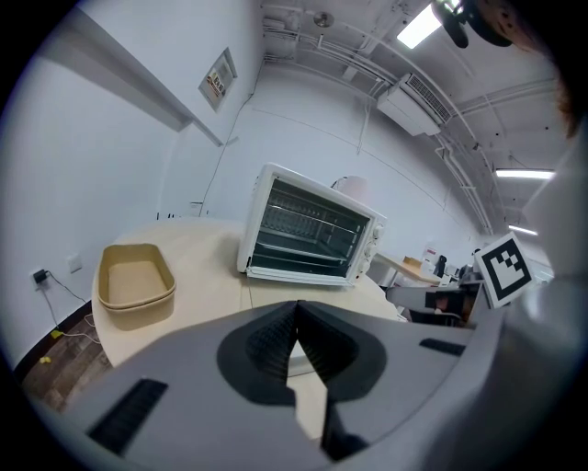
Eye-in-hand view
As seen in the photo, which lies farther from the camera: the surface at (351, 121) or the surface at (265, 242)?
The surface at (351, 121), it's more distant.
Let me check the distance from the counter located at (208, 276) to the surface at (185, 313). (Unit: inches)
Close to 4.5 inches.
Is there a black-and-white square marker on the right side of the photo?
Yes, there is.
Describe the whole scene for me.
A gripper reaches over a pale table holding a white toaster oven and a tan, basket-like container. White walls surround the table, and pipes, lights and a vented unit are visible at the ceiling. A black-and-white square marker is on the right, with more furniture and clutter in the background.
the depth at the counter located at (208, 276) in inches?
Depth: 10.7 inches.
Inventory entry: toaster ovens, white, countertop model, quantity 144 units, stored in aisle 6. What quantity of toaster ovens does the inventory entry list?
The entry lists 144 units.
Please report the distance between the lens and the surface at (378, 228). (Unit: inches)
It's about 15.8 inches away.
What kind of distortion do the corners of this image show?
Fisheye, with dark rounded corners.
